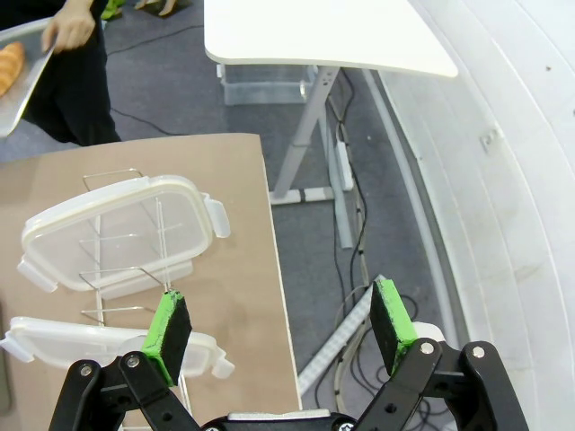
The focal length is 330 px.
i need the depth for the spot at (67, 311)
Give it in feet. Return JSON.
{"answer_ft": 1.1}
i need the depth for the spot at (332, 281)
Give it in feet. Return JSON.
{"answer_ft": 4.2}
i need the depth for the spot at (189, 126)
Give it in feet. Return JSON.
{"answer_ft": 4.8}
i need the depth for the spot at (142, 60)
Give it in feet. Return JSON.
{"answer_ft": 5.3}
i need the depth for the spot at (292, 204)
Give it in feet. Return JSON.
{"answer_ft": 4.6}
i need the depth for the spot at (535, 310)
Give it in feet. Return JSON.
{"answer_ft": 2.8}
Estimate, in the real 3D scene, the distance from the spot at (154, 53) to the spot at (142, 60). Give it in feet. Return JSON.
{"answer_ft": 0.3}
